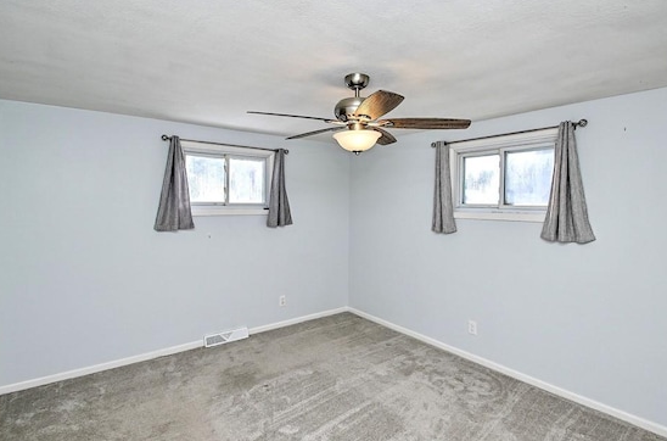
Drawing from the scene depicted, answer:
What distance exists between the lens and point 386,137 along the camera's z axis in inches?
89.6

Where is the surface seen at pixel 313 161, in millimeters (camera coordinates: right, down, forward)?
(-246, -755, 4456)

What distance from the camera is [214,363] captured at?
3.34 m

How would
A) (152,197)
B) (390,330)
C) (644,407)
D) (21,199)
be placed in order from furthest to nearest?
(390,330) → (152,197) → (21,199) → (644,407)

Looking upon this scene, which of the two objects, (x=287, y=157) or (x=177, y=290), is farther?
(x=287, y=157)

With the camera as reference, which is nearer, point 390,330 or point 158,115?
point 158,115

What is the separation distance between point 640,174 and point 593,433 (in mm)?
1757

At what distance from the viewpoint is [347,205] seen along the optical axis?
477 centimetres

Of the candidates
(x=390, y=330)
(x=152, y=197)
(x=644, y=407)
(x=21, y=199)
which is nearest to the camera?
(x=644, y=407)

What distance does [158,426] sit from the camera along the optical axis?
95.5 inches

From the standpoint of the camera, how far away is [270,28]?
1.55m

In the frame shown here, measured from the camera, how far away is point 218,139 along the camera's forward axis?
3743mm

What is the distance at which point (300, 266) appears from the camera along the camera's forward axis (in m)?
4.43

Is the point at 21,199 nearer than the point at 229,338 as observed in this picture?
Yes

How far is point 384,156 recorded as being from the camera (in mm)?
4240

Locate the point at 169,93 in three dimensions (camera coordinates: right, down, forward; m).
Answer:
(-1.17, -0.91, 2.54)

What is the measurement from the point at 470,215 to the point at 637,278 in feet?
4.40

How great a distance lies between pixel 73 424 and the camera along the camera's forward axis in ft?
8.05

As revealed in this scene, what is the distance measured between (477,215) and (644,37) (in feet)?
6.31

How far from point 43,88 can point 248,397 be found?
104 inches

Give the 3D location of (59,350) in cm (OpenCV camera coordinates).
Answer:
(-228, 107, 305)

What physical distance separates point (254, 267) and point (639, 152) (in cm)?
362

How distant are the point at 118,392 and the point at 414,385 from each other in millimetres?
2345
